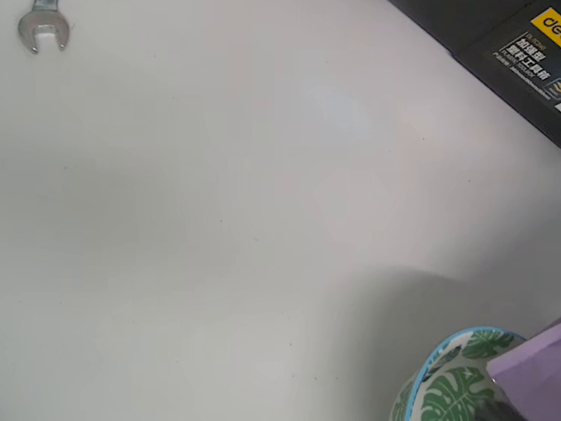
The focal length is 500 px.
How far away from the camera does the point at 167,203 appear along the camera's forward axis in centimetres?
27.3

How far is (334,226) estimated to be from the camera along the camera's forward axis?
0.318 metres

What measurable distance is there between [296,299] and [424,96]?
0.586 feet

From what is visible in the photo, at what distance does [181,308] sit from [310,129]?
5.28 inches

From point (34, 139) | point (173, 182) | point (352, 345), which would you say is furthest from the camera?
point (352, 345)

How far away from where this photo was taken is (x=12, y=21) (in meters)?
0.253

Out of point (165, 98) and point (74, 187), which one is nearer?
point (74, 187)

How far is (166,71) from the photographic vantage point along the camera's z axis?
289 millimetres

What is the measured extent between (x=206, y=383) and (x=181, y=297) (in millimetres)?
41

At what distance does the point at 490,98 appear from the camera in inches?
16.13

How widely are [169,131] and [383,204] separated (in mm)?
146

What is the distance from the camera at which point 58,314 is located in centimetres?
23.8

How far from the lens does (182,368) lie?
0.852 feet

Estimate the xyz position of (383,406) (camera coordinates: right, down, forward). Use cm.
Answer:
(5.5, 10.0, 30.6)

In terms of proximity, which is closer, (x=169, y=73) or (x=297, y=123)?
(x=169, y=73)

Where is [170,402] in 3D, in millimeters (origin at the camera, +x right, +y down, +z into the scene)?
(-55, 85, 254)

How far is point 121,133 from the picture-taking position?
26.9 cm

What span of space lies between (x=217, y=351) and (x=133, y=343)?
44mm

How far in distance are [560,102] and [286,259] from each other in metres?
0.242

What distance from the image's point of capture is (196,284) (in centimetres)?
27.2

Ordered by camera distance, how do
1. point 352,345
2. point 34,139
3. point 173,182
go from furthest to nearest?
1. point 352,345
2. point 173,182
3. point 34,139

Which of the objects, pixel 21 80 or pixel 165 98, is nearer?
pixel 21 80

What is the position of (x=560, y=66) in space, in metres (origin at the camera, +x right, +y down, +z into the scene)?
(0.192, -0.096, 0.363)
